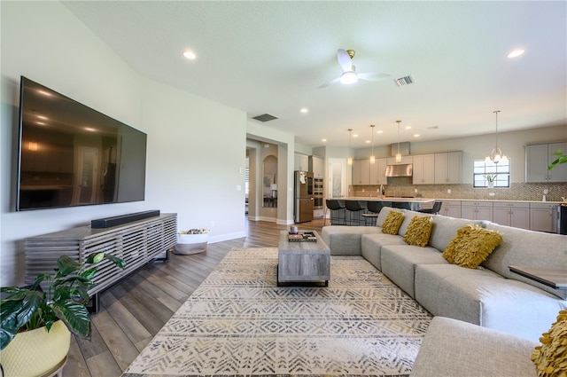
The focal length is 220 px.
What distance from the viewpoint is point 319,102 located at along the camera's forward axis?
15.1ft

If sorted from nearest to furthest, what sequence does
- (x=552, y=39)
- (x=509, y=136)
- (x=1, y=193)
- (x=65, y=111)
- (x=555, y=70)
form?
(x=1, y=193) → (x=65, y=111) → (x=552, y=39) → (x=555, y=70) → (x=509, y=136)

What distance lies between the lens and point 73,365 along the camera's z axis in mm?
1472

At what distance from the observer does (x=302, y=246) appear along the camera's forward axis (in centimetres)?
268

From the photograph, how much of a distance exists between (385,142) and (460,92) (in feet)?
14.4

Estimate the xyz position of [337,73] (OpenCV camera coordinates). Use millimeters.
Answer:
(846, -1789, 3455)

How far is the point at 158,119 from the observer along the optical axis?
3891mm

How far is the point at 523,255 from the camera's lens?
1825 mm

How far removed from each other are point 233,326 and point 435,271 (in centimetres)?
187

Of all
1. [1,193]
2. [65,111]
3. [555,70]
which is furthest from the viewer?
[555,70]

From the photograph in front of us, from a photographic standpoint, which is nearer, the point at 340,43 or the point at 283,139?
the point at 340,43

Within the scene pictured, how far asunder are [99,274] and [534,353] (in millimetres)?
2914

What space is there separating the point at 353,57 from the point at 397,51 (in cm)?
57

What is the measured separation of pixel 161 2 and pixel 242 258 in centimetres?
335

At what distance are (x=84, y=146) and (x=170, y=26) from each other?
161 centimetres

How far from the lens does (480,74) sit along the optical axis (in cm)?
339

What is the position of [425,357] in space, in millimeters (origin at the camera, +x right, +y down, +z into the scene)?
(617, 730, 964)

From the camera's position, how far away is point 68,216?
94.0 inches

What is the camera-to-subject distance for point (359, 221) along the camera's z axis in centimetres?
606

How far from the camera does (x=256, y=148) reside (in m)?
8.22

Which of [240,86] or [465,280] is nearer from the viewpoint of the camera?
[465,280]

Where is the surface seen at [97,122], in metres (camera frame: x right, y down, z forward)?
(-2.06, -0.72, 2.45)

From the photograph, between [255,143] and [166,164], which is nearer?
[166,164]
